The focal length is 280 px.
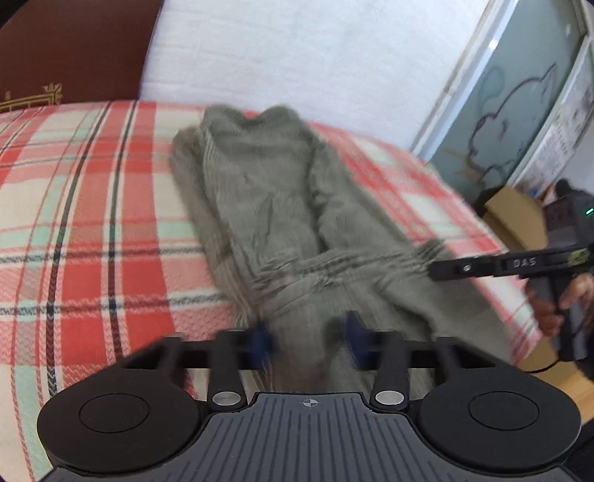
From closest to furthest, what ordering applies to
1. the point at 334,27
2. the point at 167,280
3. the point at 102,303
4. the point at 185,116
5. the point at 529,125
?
the point at 102,303
the point at 167,280
the point at 185,116
the point at 334,27
the point at 529,125

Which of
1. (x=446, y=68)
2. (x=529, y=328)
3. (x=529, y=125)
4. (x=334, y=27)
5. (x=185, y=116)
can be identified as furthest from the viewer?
(x=529, y=125)

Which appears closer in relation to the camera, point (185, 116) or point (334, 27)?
point (185, 116)

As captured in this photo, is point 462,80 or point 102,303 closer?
point 102,303

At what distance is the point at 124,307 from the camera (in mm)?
155

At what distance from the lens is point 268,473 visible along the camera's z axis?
0.127 feet

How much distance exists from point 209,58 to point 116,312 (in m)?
0.507

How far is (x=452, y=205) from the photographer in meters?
0.572

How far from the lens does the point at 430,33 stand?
1.730ft

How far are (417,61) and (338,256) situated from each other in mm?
697

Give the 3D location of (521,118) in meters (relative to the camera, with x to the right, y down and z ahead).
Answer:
(1.028, -0.631, 0.916)

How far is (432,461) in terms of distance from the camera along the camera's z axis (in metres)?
0.039

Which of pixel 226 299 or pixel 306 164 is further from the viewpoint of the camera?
pixel 306 164

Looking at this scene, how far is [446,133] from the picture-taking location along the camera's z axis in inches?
31.25

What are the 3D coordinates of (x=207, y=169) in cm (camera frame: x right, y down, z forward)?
(-10.2, -8.1, 25.7)

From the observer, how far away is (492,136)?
0.931 metres

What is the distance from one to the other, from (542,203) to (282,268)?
2515 mm

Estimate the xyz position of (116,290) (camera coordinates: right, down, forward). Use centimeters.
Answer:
(-13.6, 2.9, 16.0)

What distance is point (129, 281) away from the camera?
0.170 meters

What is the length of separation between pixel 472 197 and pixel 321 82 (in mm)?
1034

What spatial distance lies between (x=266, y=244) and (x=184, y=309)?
0.079 meters

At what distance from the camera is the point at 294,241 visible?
9.27 inches

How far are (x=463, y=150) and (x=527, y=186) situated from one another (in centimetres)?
102.3
